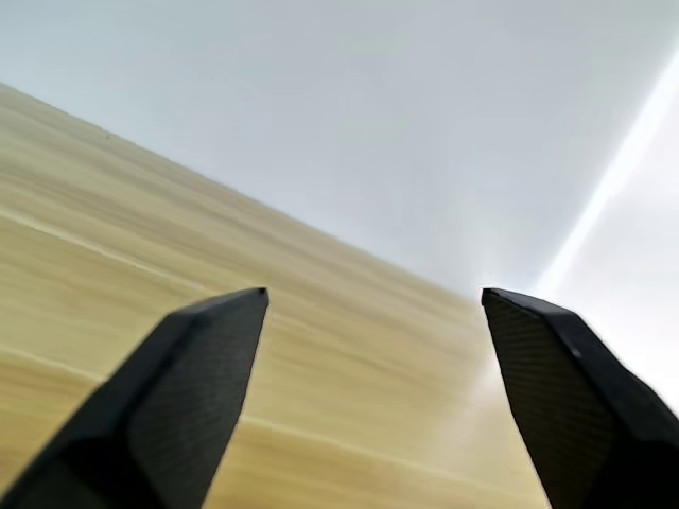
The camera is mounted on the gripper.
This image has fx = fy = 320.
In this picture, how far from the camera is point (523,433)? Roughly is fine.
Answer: ~76 millimeters
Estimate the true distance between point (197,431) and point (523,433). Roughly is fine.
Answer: ~72 millimeters
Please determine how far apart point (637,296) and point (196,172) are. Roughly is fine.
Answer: ~787 millimeters
